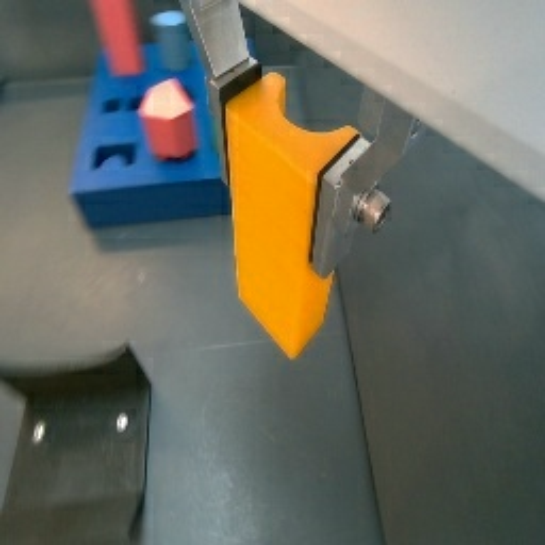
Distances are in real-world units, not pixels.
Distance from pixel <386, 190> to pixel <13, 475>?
41.5 cm
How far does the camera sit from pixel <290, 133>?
12.2 cm
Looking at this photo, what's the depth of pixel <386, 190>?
36.2 cm
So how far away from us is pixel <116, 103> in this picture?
45.6 cm
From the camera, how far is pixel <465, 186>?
29.7 cm
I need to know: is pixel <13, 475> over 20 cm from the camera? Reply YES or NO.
YES
